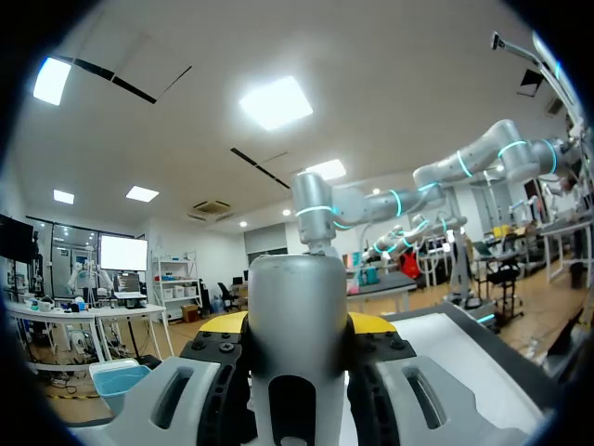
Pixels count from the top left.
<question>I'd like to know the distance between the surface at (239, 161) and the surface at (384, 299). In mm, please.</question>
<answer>~3616 mm.</answer>
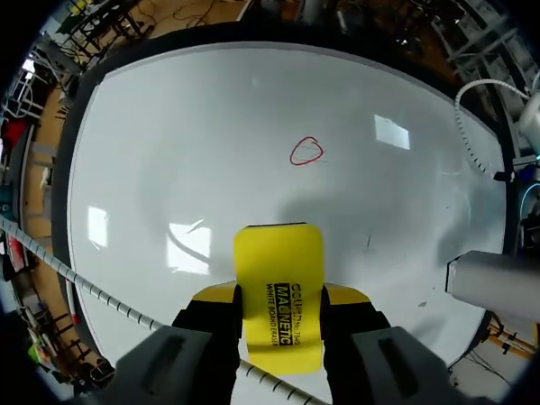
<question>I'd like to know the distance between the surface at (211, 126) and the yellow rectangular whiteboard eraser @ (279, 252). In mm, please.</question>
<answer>~150 mm.</answer>
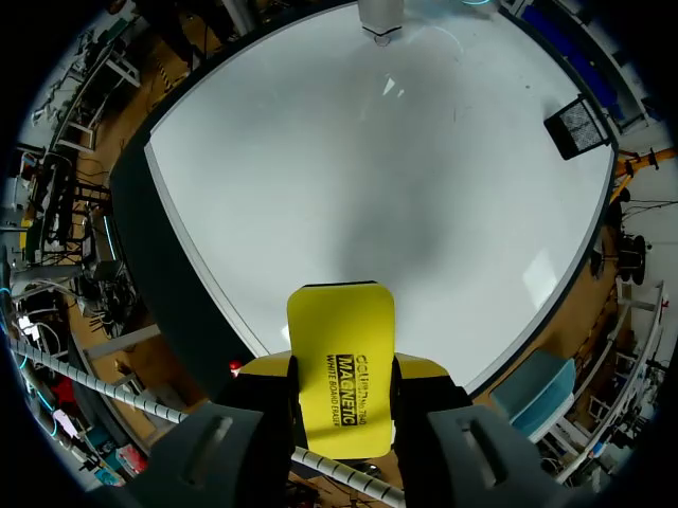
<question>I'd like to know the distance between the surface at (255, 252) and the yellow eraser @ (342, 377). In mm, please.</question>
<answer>~161 mm.</answer>
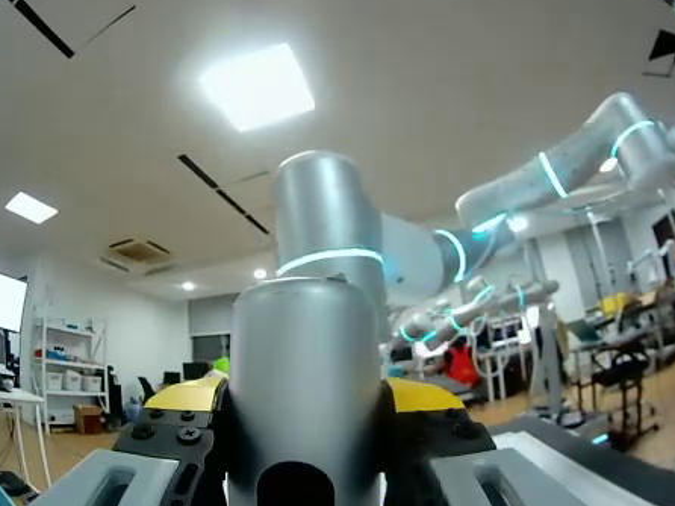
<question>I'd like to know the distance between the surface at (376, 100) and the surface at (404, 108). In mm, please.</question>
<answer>~250 mm.</answer>
